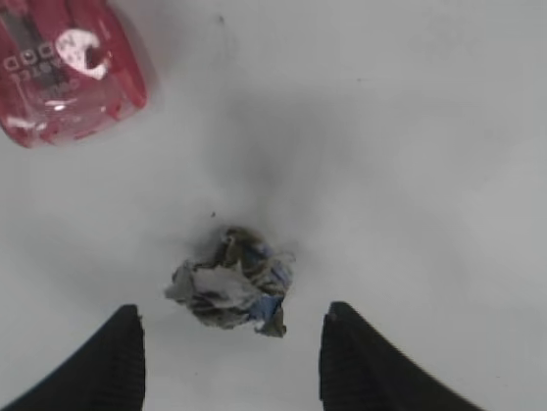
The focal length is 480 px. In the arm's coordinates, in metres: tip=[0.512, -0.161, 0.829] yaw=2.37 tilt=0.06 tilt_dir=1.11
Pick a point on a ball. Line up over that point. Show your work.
Ball: at (231, 286)
Going straight down, the gripper lands at: (229, 296)
Gap right in the image ≈ 0.001 m
Gap up in the image ≈ 0.004 m
Image right, in the arm's axes = (cos(yaw), sin(yaw)) = (cos(2.37), sin(2.37)) = (-0.717, 0.697)
Image up, in the arm's axes = (-sin(yaw), cos(yaw)) = (-0.697, -0.717)
Move = gap right × image right + gap up × image up = 0.001 × (-0.717, 0.697) + 0.004 × (-0.697, -0.717) = (-0.004, -0.002) m
Goal = tip + move = (0.512, -0.161) + (-0.004, -0.002) = (0.508, -0.163) m
Length of the move = √((-0.004)² + (-0.002)²) = 0.004 m
Lined up before moving (within 0.02 m)? 0.004 < 0.02, so yes
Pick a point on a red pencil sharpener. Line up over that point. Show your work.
Red pencil sharpener: at (58, 69)
Going straight down, the gripper lands at: (229, 296)
Gap right in the image ≈ -0.040 m
Gap up in the image ≈ 0.056 m
Image right, in the arm's axes = (cos(yaw), sin(yaw)) = (cos(2.37), sin(2.37)) = (-0.717, 0.697)
Image up, in the arm's axes = (-sin(yaw), cos(yaw)) = (-0.697, -0.717)
Move = gap right × image right + gap up × image up = -0.040 × (-0.717, 0.697) + 0.056 × (-0.697, -0.717) = (-0.010, -0.068) m
Goal = tip + move = (0.512, -0.161) + (-0.010, -0.068) = (0.502, -0.229) m
Length of the move = √((-0.010)² + (-0.068)²) = 0.069 m
Lined up before moving (within 0.02 m)? 0.069 ≥ 0.02, so no
